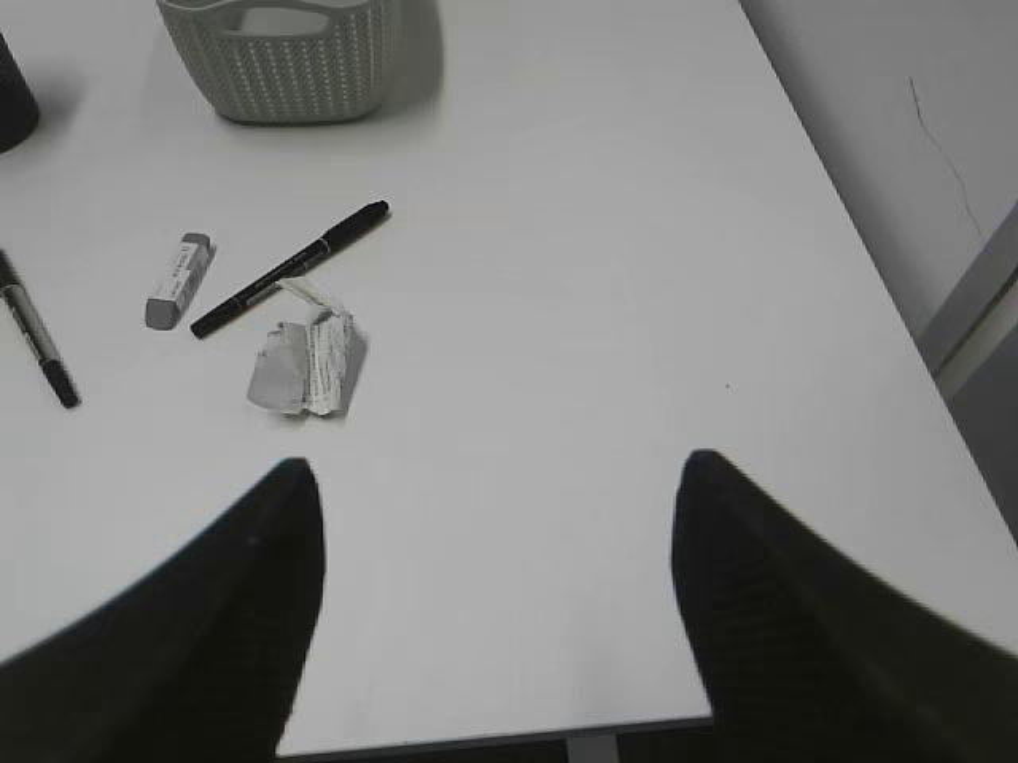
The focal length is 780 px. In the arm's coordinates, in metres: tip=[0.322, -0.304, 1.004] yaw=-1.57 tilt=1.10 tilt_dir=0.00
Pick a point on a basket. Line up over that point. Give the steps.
Basket: at (274, 62)
Going straight down, the gripper lands: below the image
Gap right in the image ≈ -0.133 m
Gap up in the image ≈ 0.387 m
Image right, in the arm's axes = (cos(yaw), sin(yaw)) = (cos(-1.57), sin(-1.57)) = (0.001, -1.000)
Image up, in the arm's axes = (-sin(yaw), cos(yaw)) = (1.000, 0.001)
Move = gap right · image right + gap up · image up = -0.133 · (0.001, -1.000) + 0.387 · (1.000, 0.001) = (0.387, 0.133) m
Goal = tip + move = (0.322, -0.304) + (0.387, 0.133) = (0.709, -0.171) m
Distance to move = √(0.387² + 0.133²) = 0.409 m
Lined up already (within 0.02 m)? 0.409 ≥ 0.02, so no
